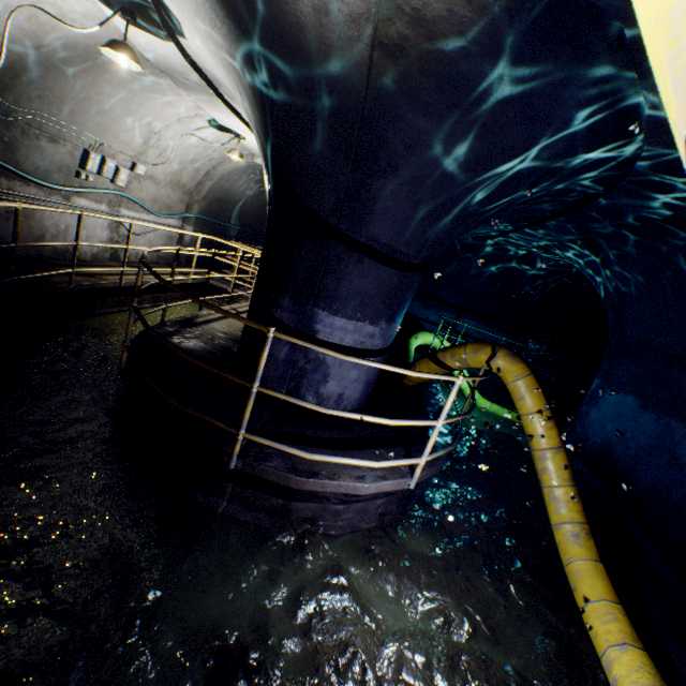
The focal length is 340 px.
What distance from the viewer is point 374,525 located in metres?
3.87

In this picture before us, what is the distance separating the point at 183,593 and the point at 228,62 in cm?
507

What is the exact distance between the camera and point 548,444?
177 inches

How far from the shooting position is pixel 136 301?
3.72 m

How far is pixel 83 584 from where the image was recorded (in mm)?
2514

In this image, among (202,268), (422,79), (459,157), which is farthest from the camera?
(202,268)

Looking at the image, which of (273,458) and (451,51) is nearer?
(451,51)

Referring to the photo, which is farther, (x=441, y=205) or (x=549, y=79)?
(x=441, y=205)

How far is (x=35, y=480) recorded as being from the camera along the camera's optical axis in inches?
131

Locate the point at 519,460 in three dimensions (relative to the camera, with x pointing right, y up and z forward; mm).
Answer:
(3703, -2465, 7203)

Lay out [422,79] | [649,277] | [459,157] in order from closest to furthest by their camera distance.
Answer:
[422,79] → [459,157] → [649,277]

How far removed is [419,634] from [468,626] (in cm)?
52

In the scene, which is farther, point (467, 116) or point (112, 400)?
point (112, 400)

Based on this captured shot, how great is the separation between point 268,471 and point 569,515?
369 centimetres

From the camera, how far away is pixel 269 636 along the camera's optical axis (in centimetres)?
256

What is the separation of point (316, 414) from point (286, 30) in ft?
12.5

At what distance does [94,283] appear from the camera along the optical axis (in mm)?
6406

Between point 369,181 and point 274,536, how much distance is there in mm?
3620

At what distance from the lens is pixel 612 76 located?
8.25 feet

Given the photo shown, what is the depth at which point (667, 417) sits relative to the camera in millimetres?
5547

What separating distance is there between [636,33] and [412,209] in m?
1.98

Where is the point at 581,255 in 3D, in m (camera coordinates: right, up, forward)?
(5.23, 1.91, 7.52)

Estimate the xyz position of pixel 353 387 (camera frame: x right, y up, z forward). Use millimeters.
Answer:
(139, -607, 4684)
